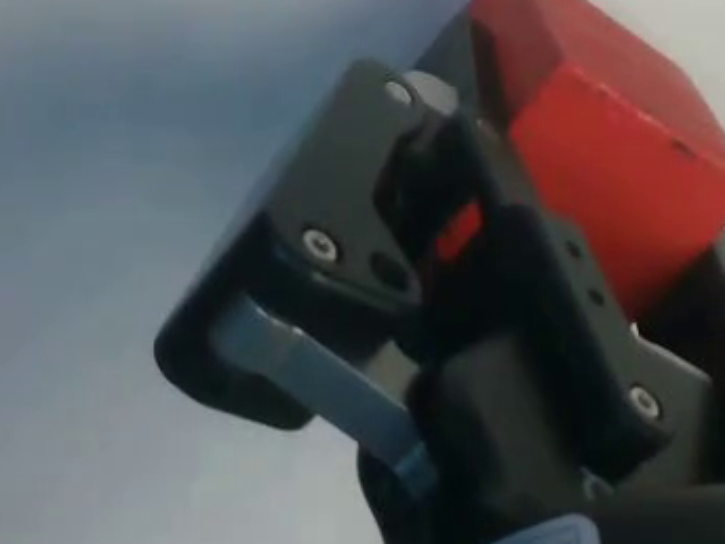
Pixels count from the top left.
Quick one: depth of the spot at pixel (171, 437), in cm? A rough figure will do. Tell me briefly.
Around 34 centimeters.

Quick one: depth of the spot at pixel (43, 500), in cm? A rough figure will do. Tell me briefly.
Around 35 centimeters.

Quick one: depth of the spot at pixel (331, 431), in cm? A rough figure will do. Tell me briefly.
Around 35 centimeters.

